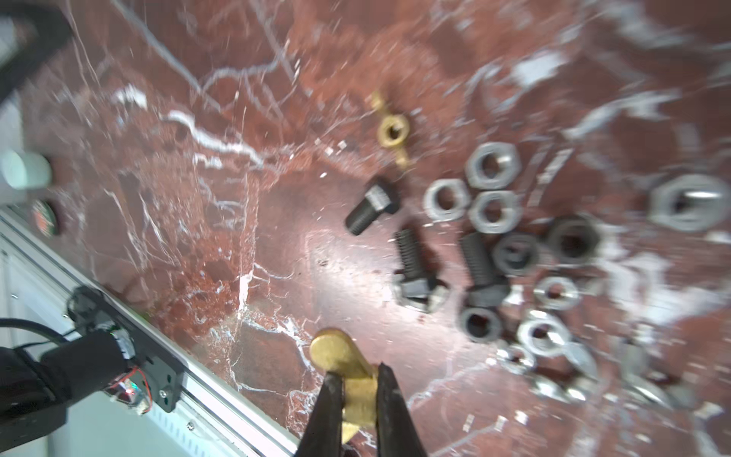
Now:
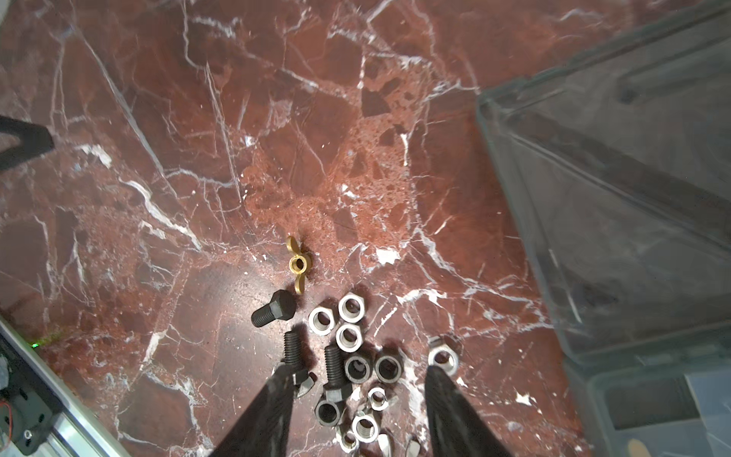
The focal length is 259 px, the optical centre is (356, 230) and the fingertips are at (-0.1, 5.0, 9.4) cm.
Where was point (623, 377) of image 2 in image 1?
out of view
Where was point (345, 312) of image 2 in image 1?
[483, 176]
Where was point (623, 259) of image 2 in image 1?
out of view
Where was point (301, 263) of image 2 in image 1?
[395, 130]
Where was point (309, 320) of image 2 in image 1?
[425, 206]
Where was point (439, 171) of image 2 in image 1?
out of view
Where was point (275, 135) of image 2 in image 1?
out of view
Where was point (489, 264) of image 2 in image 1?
out of view
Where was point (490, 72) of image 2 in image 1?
out of view
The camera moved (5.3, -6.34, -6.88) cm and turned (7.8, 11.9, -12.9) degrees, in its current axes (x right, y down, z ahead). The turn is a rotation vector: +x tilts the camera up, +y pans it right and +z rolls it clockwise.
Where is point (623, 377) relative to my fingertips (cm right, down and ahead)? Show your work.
Same point in image 1: out of view, so can't triangulate
Depth by eye ≈ 15.8 cm
Right of the camera ≈ 16.4 cm
Down from the camera ≈ 8.4 cm
From the fingertips = (right, down, depth) - fingertips = (16.4, 8.4, 15.8) - (-0.1, 5.0, 9.4) = (16.5, 3.4, 6.4) cm
Is that point where the fingertips would close? no
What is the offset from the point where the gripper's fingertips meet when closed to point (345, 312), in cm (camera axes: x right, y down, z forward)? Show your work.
Same point in image 1: (483, 176)
Lens distortion: small
Corrected for the turn = (483, 176) rotated by (-7.8, -11.9, 12.9) degrees = (425, 236)
Shift in x = 425 - 345 = 80 px
Pixels from centre = 425 - 356 = 69 px
Depth = (focal length × move right - pixels from centre × move ahead) / shift = (259 × 5.3 - 69 × (-6.88)) / 80 = (1372.7 - (-474.72)) / 80 = 1847.42 / 80 = 23.1 cm
Right of the camera ≈ -1.0 cm
Down from the camera ≈ 6.8 cm
From the fingertips = (right, down, depth) - fingertips = (-1.0, 6.8, 23.1) - (-0.1, 5.0, 9.4) = (-0.9, 1.8, 13.7) cm
Is that point where the fingertips would close? no
